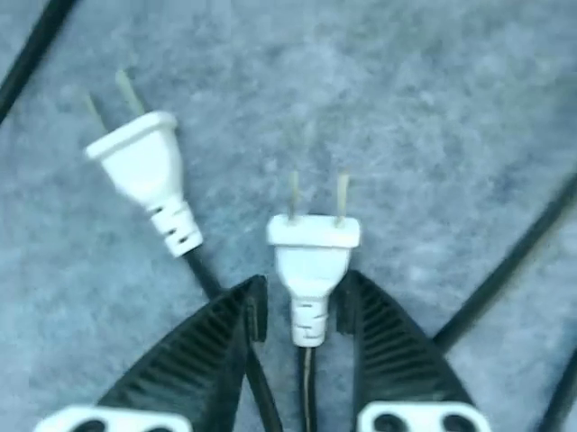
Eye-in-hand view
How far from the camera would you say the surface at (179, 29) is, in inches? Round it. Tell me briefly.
The depth of the surface at (179, 29) is 5 inches.
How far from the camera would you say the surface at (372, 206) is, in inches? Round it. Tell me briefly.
The depth of the surface at (372, 206) is 5 inches.
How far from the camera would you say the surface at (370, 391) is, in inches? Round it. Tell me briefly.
The depth of the surface at (370, 391) is 3 inches.
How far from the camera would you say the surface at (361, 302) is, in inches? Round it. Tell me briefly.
The depth of the surface at (361, 302) is 4 inches.
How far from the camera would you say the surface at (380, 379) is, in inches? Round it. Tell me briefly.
The depth of the surface at (380, 379) is 3 inches.
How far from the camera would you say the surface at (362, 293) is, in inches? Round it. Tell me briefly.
The depth of the surface at (362, 293) is 5 inches.
